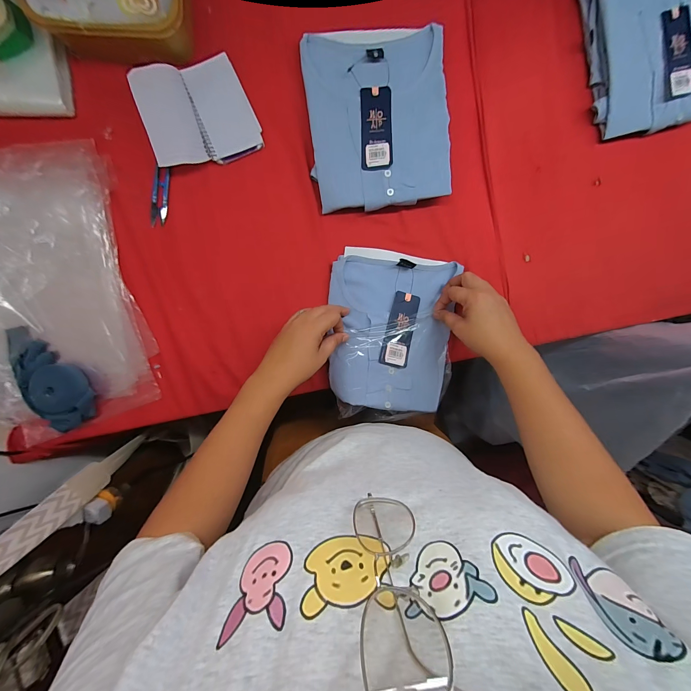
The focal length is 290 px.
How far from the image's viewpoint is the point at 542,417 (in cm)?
35.0

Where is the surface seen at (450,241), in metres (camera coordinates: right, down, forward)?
(0.180, -0.178, 0.505)

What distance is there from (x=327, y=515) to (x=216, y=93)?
1.955 feet

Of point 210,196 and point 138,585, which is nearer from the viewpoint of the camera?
point 138,585

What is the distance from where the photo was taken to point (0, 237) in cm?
44.2

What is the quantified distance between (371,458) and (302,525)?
4.66 inches

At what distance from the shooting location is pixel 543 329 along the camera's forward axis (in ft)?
1.731

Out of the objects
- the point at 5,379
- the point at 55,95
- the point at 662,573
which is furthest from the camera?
the point at 5,379

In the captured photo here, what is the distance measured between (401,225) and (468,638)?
493 mm

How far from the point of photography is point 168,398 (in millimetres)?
502

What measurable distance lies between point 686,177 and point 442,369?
565mm

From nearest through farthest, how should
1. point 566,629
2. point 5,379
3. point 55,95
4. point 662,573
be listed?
point 566,629, point 662,573, point 55,95, point 5,379

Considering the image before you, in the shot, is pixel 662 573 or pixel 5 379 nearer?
pixel 662 573

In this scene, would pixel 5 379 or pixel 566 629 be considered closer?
pixel 566 629

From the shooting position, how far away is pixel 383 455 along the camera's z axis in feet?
1.077

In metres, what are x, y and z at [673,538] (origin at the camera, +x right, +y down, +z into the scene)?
(0.290, 0.170, 0.261)

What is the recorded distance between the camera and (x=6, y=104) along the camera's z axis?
0.430m

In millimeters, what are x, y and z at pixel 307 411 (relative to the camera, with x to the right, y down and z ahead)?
(-87, 150, 670)

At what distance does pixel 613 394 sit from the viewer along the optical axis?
1.535ft

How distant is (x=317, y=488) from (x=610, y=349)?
1.794 ft

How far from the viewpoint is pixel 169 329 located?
1.595 ft

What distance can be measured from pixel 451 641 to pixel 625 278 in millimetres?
641

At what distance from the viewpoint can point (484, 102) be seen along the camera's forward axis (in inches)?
18.79
